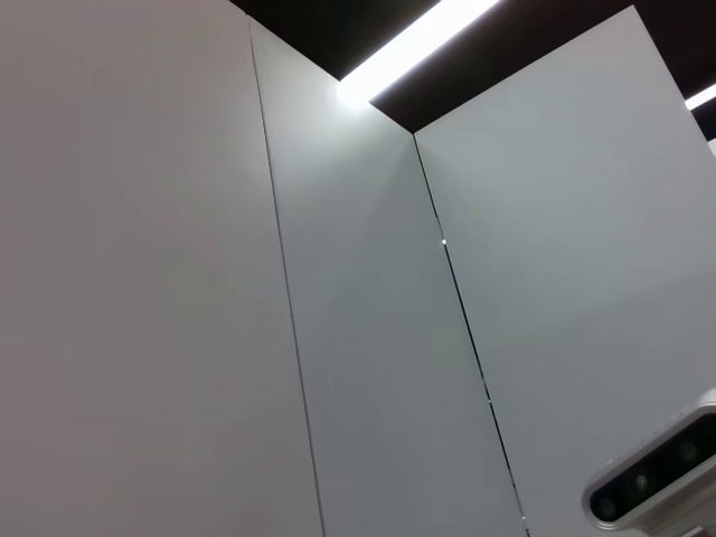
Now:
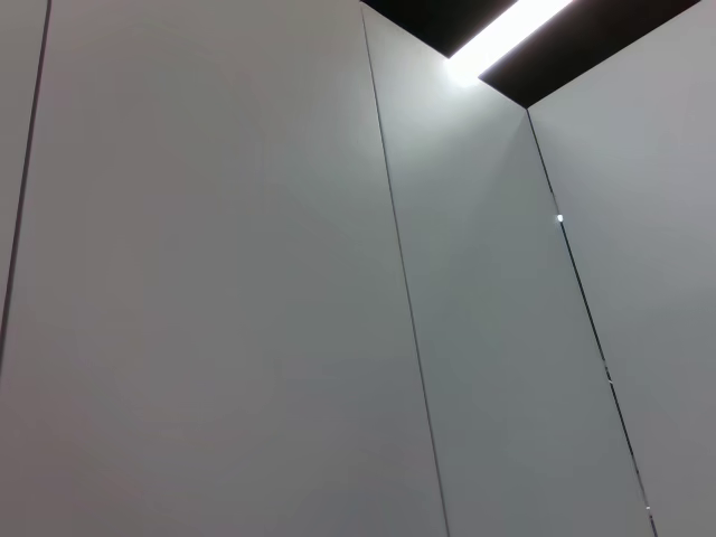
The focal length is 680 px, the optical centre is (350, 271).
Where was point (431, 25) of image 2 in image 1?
[323, 46]
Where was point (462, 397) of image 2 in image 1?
[348, 424]
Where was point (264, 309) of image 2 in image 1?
[136, 338]
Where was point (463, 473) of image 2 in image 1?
[347, 504]
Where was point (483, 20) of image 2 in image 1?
[374, 45]
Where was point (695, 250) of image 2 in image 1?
[567, 274]
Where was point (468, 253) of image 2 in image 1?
[355, 276]
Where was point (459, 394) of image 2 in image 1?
[344, 421]
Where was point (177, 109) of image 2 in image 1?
[40, 120]
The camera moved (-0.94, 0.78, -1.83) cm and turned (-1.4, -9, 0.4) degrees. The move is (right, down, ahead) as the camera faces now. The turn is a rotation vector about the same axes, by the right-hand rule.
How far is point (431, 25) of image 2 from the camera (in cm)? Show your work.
Same point in image 1: (323, 46)
Lens distortion: small
With the camera's turn undone = (323, 46) rotated by (1.4, 9, -0.4) degrees = (429, 26)
Parallax in x = 429 − 431 = -2 px, too small to triangulate
Depth by eye ≈ 306.0 cm
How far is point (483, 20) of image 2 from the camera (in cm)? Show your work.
Same point in image 1: (374, 45)
Lens distortion: small
With the camera's turn undone = (374, 45) rotated by (1.4, 9, -0.4) degrees = (481, 22)
Parallax in x = 481 − 483 = -2 px, too small to triangulate
Depth by eye ≈ 304.5 cm
